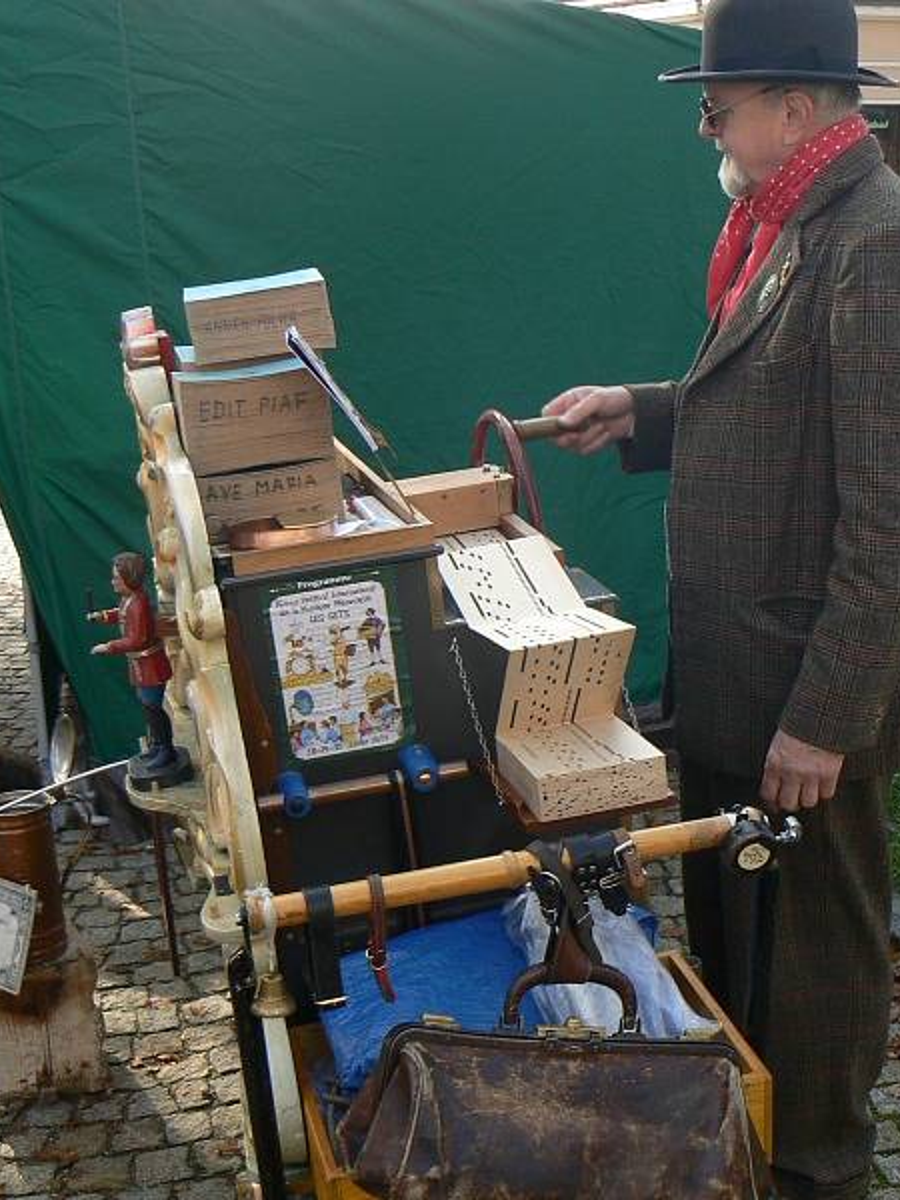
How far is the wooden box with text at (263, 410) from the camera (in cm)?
285.4
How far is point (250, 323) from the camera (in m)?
2.85
